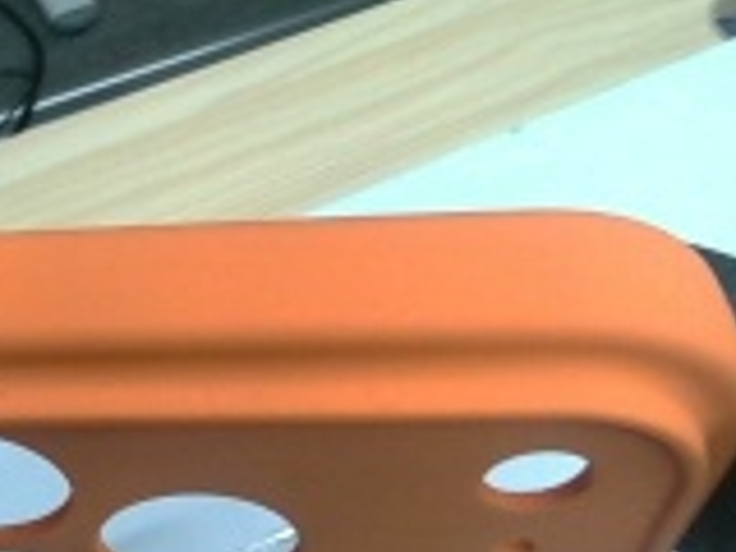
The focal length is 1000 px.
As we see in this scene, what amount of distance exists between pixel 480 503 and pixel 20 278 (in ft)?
0.127

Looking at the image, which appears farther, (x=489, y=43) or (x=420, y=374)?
(x=489, y=43)

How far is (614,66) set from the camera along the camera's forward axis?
0.431 meters

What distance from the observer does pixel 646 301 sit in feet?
0.249

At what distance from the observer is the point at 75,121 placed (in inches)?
14.91

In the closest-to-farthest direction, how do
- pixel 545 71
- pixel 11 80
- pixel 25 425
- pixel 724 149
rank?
pixel 25 425
pixel 724 149
pixel 545 71
pixel 11 80

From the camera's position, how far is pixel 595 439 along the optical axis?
0.076 metres

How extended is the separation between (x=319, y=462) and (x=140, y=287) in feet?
0.060

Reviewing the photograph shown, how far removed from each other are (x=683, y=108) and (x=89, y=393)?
0.352m

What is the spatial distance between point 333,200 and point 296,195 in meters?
0.013

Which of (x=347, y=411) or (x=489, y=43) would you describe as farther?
(x=489, y=43)

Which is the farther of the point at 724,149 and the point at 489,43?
the point at 489,43

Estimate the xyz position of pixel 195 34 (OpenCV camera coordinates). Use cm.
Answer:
(-24.2, -34.0, 138.1)

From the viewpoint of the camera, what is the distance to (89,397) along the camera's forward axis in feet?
0.224

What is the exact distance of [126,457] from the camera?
0.238 feet

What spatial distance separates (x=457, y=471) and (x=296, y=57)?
35.5cm

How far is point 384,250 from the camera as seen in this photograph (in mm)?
75

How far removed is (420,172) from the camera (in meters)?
0.357

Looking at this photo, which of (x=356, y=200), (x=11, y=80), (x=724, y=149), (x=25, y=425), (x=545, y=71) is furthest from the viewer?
(x=11, y=80)

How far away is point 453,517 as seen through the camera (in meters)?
0.082

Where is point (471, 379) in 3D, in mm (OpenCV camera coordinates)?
(7, 7, 72)

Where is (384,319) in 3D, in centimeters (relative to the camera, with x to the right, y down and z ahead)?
(0.1, 0.3, 7.1)
